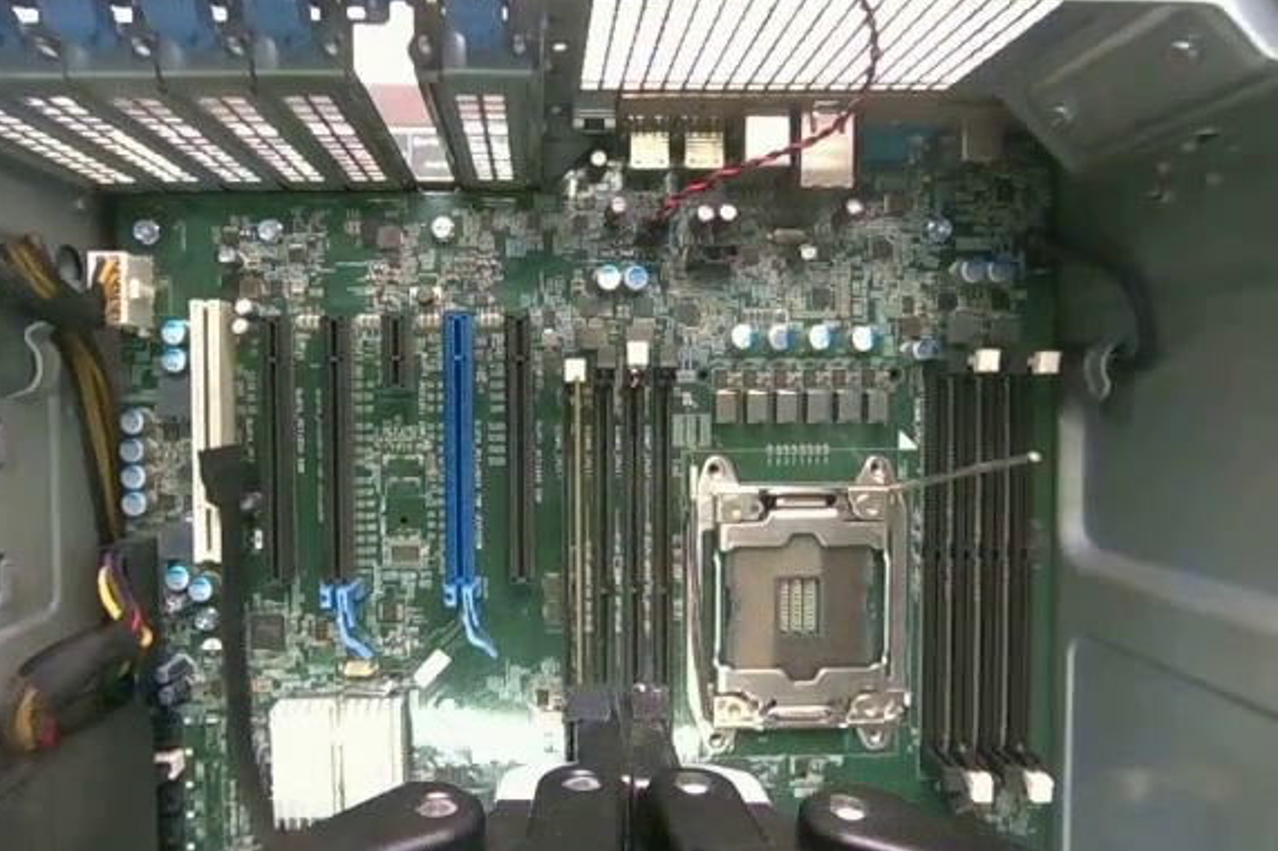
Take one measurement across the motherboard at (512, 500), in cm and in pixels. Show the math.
Actual size: about 31.8 cm
Endpoints: (128, 513), (1049, 484)
Size in pixels = sqrt((1049 - 128)^2 + (513 - 484)^2) = 921 px
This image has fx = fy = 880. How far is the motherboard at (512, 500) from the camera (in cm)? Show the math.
Depth = focal length * actual size / size in pixels = 880 * 31.8 / 921 = 30.4 cm
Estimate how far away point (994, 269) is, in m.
0.298
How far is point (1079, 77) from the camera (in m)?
0.223
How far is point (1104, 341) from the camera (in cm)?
28.5
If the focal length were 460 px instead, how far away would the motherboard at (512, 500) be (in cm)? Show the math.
Depth = focal length * actual size / size in pixels = 460 * 31.8 / 921 = 15.9 cm
